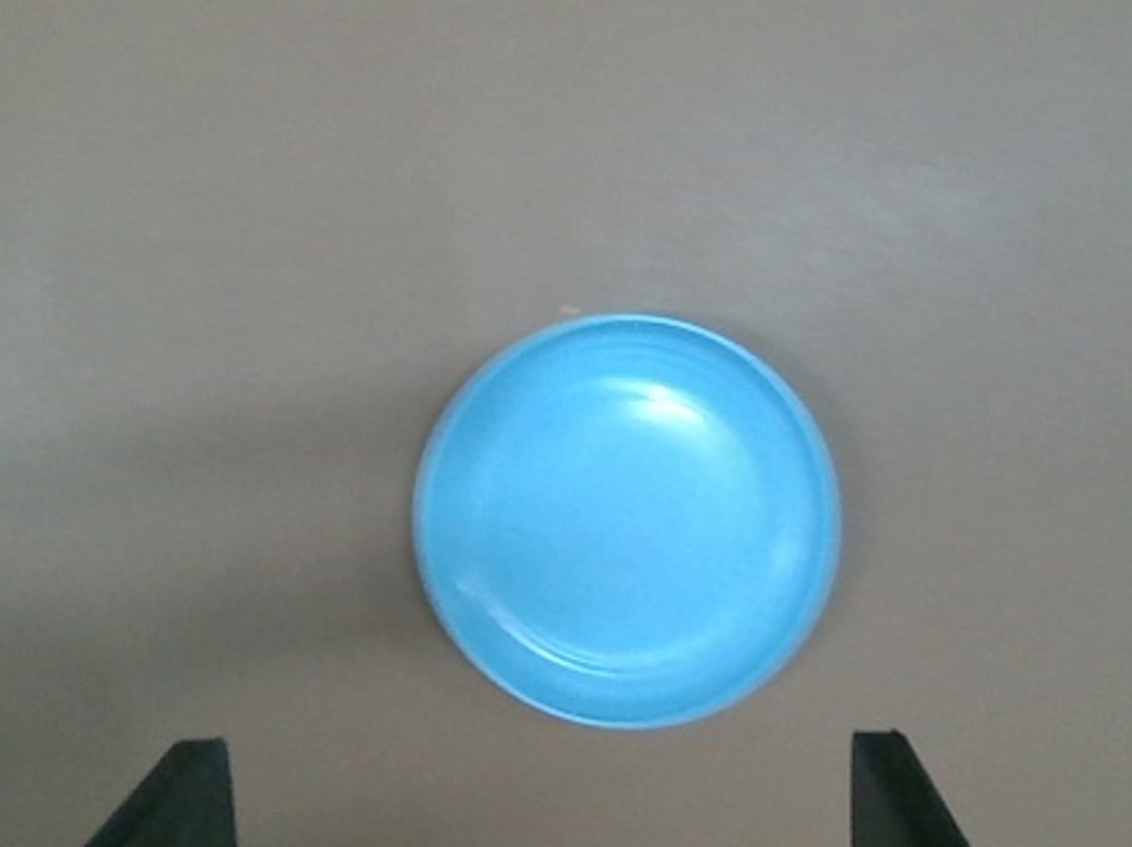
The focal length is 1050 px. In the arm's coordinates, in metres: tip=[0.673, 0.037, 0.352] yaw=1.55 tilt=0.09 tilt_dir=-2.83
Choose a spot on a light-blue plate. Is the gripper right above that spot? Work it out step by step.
Light-blue plate: at (625, 509)
Spot straight below the gripper: (605, 470)
Offset right in the image ~ 0.010 m
Offset up in the image ~ -0.020 m
Image right, in the arm's axes = (cos(yaw), sin(yaw)) = (cos(1.55), sin(1.55)) = (0.021, 1.000)
Image up, in the arm's axes = (-sin(yaw), cos(yaw)) = (-1.000, 0.021)
Move = offset right * image right + offset up * image up = 0.010 * (0.021, 1.000) + (-0.020) * (-1.000, 0.021) = (0.020, 0.010) m
New position = tip + move = (0.673, 0.037) + (0.020, 0.010) = (0.693, 0.047) m
Length of the move = sqrt(0.020**2 + 0.010**2) = 0.022 m
Lined up (within 0.02 m)? 0.022 >= 0.02, so no
